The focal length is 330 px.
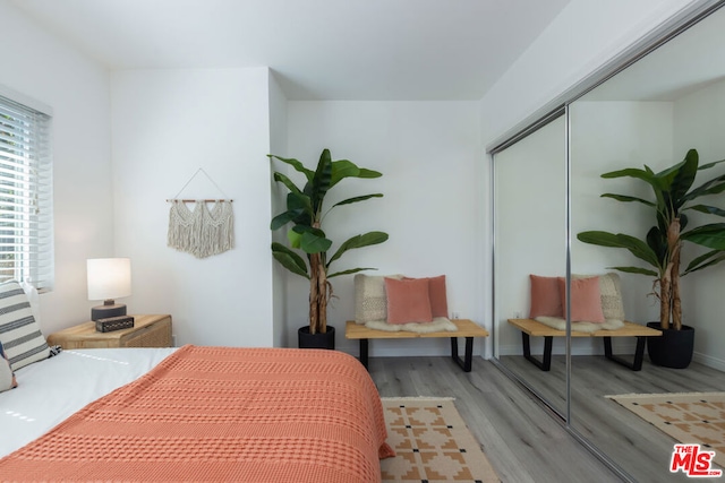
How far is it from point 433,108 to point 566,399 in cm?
289

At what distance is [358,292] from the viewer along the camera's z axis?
336cm

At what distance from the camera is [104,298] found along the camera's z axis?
230 cm

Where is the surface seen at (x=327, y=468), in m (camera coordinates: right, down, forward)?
(-0.10, 0.63, 0.92)

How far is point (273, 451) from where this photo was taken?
3.18 ft

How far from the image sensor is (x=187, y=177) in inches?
113

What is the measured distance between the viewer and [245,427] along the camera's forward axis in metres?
1.10

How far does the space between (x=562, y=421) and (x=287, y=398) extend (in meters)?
1.98

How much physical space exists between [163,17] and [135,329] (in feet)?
6.90

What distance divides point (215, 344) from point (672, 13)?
3.47 m

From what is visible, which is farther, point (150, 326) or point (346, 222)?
point (346, 222)

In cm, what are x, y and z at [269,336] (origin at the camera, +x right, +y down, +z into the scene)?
(-82, 83, 289)

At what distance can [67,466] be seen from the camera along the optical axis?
0.90m

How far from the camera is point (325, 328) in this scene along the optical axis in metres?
3.08

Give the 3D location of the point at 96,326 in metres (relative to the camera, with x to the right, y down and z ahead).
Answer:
(-1.78, 0.57, 2.21)

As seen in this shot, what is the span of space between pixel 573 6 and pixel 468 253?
87.4 inches

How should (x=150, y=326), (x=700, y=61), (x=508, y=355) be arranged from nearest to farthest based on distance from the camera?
(x=700, y=61), (x=150, y=326), (x=508, y=355)

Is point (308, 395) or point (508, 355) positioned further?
point (508, 355)

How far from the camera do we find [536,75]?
95.0 inches

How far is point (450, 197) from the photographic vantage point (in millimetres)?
3574

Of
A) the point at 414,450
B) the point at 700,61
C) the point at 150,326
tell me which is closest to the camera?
the point at 700,61

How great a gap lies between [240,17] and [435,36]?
1352 mm

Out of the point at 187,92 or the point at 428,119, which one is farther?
the point at 428,119
